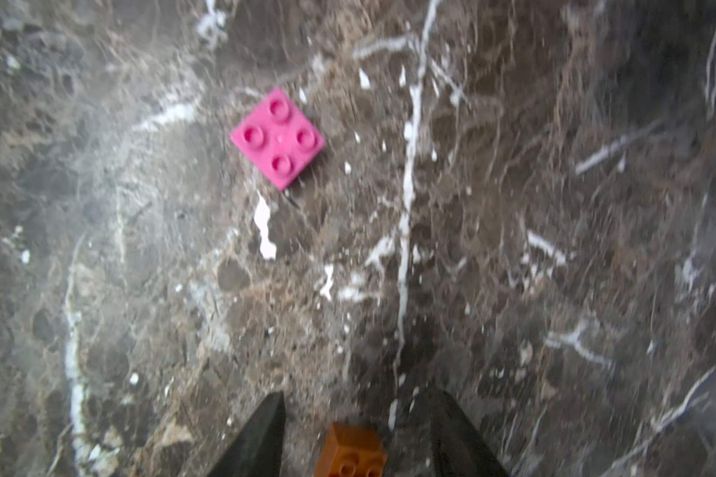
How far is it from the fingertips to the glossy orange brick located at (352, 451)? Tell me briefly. Roughly 9.1 cm.
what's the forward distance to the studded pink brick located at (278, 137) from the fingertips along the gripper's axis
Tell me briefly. 7.9 cm from the fingertips.
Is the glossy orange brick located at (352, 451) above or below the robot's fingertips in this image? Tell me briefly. In the image, the glossy orange brick located at (352, 451) is below the robot's fingertips.
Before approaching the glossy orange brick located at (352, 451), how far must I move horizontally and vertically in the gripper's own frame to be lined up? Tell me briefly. Go 0.1 cm to the left and 8.4 cm down.
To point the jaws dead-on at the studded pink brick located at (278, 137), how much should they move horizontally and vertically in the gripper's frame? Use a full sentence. It's 3.5 cm to the left and 6.6 cm up in the gripper's frame.
